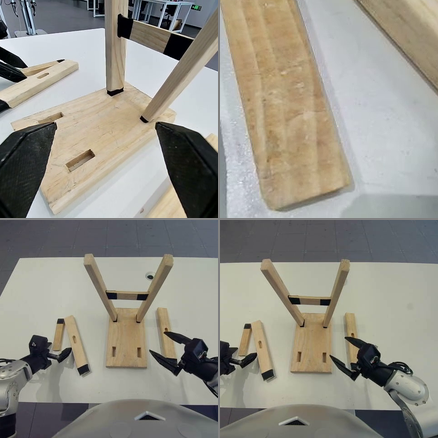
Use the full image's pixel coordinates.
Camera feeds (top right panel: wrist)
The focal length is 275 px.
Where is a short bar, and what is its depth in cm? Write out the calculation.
Pixel: (275, 61)
Edge pixels: (230, 48), (304, 26)
Apparent span = √((304 − 230)² + (48 − 26)²) = 77 px
Physical span ≈ 2.6 cm
Depth = focal length × physical span / apparent span = 275 × 2.6 / 77 = 9.3 cm
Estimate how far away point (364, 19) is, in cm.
11.2
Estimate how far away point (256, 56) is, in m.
0.090
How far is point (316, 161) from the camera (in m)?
0.082
